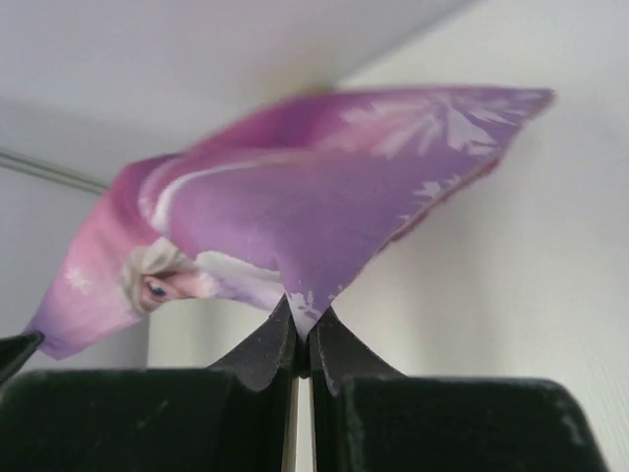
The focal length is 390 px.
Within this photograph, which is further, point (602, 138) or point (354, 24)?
point (354, 24)

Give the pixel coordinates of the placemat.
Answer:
[314, 216]

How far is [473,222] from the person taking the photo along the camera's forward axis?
18.80 inches

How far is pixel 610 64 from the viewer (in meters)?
0.42

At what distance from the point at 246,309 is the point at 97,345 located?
434mm

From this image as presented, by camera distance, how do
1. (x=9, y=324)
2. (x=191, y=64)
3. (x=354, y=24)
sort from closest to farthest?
(x=354, y=24) < (x=191, y=64) < (x=9, y=324)

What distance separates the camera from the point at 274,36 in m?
0.59

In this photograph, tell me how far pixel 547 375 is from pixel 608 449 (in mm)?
76

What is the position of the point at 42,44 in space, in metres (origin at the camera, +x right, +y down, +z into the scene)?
(-0.401, -0.287, 0.562)

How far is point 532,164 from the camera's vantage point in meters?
0.45

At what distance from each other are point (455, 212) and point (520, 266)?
10.4 cm

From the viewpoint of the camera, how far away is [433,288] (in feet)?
1.61

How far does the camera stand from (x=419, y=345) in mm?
489

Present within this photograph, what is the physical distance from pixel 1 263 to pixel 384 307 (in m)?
0.78

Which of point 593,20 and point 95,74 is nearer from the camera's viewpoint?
point 593,20

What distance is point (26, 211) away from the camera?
839mm

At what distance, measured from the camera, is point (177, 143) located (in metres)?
0.83

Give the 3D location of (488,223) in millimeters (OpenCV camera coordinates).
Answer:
(212, -19, 465)
